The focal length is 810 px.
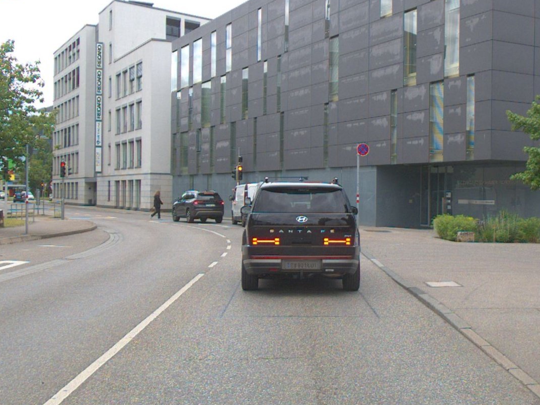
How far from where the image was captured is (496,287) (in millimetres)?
12774

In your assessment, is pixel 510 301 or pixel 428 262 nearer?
pixel 510 301

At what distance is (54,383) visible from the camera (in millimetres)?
6627

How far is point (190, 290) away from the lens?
1323 cm

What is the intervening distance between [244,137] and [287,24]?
334 inches

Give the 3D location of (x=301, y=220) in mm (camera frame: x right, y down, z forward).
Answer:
(459, 242, 11792)

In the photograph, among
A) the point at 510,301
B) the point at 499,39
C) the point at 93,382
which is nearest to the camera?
the point at 93,382

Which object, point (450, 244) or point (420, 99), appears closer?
point (450, 244)

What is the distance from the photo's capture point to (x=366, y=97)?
38414 millimetres

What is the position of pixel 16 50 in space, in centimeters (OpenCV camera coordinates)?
(-914, -525, 2989)

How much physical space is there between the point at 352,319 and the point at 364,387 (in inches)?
134

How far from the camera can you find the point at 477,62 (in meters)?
30.8

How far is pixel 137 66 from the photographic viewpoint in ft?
254

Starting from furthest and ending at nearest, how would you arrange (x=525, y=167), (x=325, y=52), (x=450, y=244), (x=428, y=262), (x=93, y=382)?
(x=325, y=52) > (x=525, y=167) > (x=450, y=244) > (x=428, y=262) > (x=93, y=382)

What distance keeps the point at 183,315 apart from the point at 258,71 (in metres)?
40.8

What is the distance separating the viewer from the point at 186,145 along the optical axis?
64.4 m

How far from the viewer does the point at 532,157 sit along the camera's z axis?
27.9 m

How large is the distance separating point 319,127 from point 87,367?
1422 inches

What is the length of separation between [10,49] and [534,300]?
923 inches

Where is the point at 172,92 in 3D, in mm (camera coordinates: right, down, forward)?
(-8716, -9403, 73420)

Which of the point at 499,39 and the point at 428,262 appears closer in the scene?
the point at 428,262

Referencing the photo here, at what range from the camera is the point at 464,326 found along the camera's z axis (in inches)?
361

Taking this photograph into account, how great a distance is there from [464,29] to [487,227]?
798 cm
